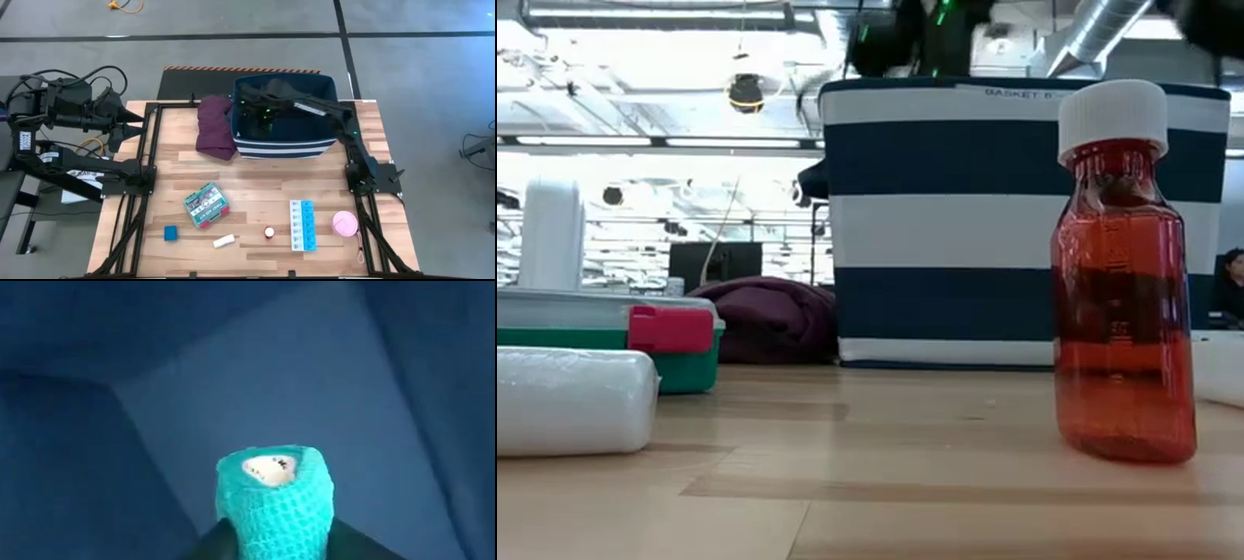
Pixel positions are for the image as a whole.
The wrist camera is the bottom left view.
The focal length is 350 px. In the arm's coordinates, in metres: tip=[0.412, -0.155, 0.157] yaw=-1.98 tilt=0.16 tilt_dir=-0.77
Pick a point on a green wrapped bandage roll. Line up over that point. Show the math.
Green wrapped bandage roll: at (276, 555)
Going straight down, the gripper lands at: (278, 529)
Offset right in the picture ~ -0.004 m
Offset up in the picture ~ 0.001 m
Picture right, in the arm's axes = (cos(yaw), sin(yaw)) = (cos(-1.98), sin(-1.98)) = (-0.398, -0.917)
Picture up, in the arm's axes = (-sin(yaw), cos(yaw)) = (0.917, -0.398)
Move = offset right * picture right + offset up * picture up = -0.004 * (-0.398, -0.917) + 0.001 * (0.917, -0.398) = (0.003, 0.003) m
Target = tip + move = (0.412, -0.155) + (0.003, 0.003) = (0.415, -0.152) m
Length of the move = sqrt(0.003**2 + 0.003**2) = 0.004 m
Lined up before the move (within 0.02 m)? 0.004 < 0.02, so yes
